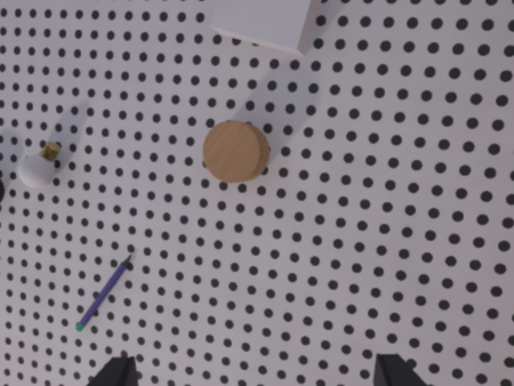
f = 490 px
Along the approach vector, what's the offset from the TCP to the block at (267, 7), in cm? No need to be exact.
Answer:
approx. 29 cm
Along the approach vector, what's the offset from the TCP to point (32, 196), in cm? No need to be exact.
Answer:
approx. 34 cm
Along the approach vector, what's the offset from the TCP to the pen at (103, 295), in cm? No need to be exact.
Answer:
approx. 28 cm
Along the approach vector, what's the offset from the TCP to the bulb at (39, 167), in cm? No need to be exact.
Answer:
approx. 32 cm
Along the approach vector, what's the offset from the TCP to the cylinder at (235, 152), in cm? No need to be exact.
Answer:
approx. 26 cm
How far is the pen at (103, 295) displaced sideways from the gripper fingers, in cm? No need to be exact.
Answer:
left: 15 cm
